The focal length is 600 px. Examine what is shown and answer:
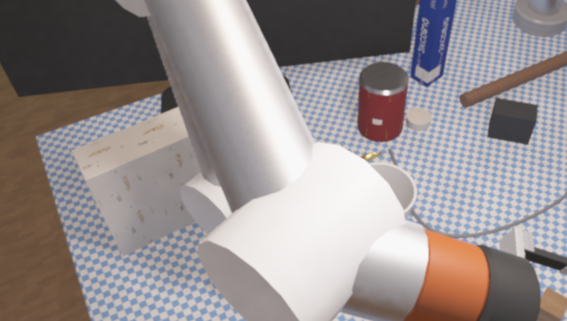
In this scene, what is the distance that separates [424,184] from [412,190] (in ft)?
0.44

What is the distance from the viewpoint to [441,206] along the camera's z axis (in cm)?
85.0

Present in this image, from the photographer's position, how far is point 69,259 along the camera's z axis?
74.05 inches

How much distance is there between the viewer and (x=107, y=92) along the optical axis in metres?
2.38

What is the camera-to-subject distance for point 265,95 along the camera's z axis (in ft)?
1.26

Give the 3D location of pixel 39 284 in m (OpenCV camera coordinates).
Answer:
(-0.726, 0.370, 1.830)

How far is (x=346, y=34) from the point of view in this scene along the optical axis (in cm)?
89.5

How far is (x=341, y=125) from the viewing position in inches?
38.18

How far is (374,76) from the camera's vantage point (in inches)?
34.58

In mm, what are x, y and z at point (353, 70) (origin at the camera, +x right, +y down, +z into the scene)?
(125, -162, 1058)

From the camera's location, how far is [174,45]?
1.359 ft

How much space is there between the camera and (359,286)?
35.2 centimetres

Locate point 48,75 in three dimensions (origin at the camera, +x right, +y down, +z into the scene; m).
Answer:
(-0.342, -0.124, 0.894)

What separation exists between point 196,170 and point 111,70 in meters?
0.23
